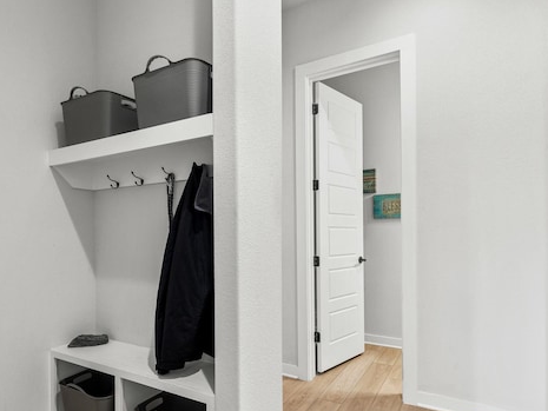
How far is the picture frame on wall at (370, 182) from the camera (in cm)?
371.0
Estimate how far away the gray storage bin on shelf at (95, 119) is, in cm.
179.7
